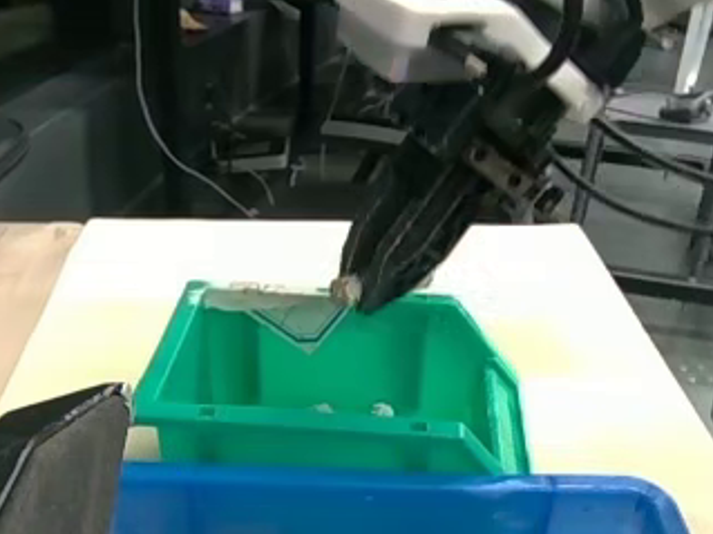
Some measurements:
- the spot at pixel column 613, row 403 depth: 486 mm
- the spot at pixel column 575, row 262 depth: 658 mm
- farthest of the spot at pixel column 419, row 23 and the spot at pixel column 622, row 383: The spot at pixel column 622, row 383
